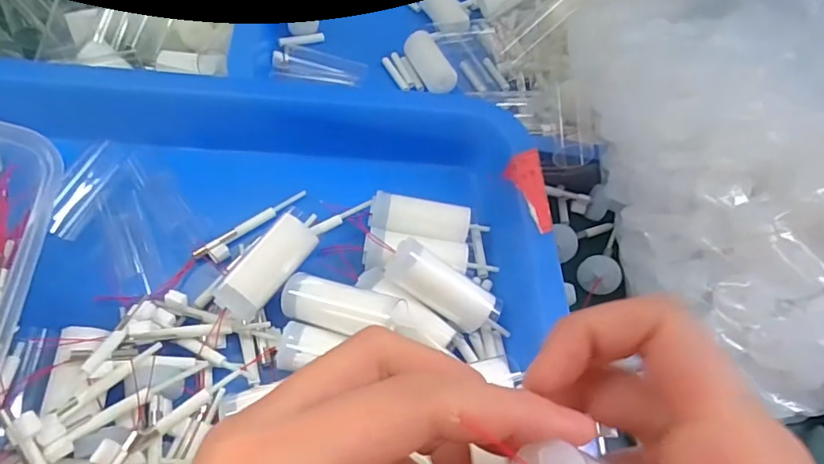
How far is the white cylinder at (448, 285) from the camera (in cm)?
22.1
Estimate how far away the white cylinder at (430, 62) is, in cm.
32.8
